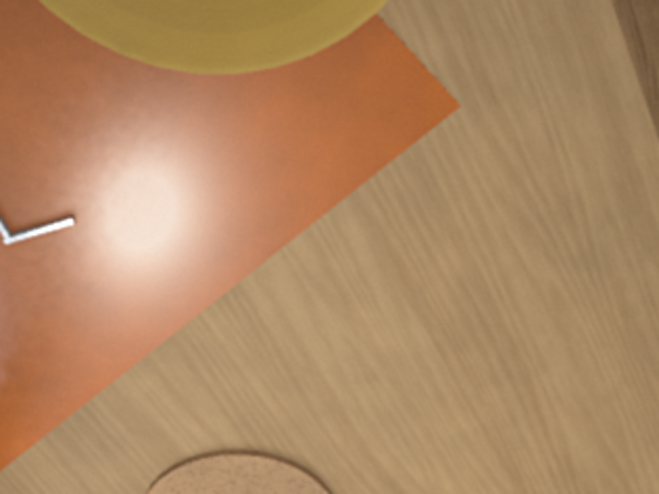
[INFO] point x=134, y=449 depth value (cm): 48.1
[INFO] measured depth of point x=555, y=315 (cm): 44.2
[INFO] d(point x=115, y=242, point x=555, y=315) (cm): 19.3
